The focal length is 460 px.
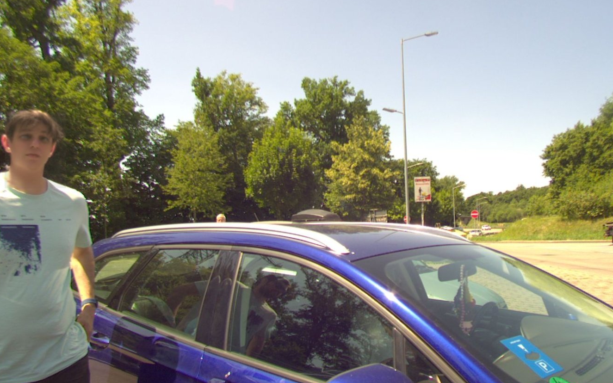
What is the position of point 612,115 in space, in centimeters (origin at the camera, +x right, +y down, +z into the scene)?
(3226, -778, 4738)

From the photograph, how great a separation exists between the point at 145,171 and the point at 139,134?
14.8ft

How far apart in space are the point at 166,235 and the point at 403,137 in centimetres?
2573

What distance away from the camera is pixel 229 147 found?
1864 inches

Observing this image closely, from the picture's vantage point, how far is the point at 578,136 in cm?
4489

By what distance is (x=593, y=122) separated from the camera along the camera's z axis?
47.8m

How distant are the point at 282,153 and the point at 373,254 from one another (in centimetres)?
3314

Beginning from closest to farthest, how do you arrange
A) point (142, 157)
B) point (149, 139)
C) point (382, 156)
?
point (382, 156) < point (142, 157) < point (149, 139)

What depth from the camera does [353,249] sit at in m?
2.56

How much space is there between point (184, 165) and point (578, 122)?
130 ft

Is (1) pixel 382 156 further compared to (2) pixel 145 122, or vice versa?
(2) pixel 145 122

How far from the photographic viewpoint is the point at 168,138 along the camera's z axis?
142 feet

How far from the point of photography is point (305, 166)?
3521 cm

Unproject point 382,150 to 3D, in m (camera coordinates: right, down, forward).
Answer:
(4.07, -2.12, 24.62)

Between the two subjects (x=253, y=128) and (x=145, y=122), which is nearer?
(x=145, y=122)

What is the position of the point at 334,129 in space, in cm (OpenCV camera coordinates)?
(435, -927, 7235)

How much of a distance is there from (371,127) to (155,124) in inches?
1015

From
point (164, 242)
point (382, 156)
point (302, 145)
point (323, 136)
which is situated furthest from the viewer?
point (323, 136)

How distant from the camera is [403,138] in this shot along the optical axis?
27.1 m

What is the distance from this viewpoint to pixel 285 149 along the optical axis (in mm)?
35556

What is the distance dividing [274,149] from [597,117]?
1406 inches

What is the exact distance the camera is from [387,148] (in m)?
24.2

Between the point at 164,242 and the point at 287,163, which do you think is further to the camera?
the point at 287,163
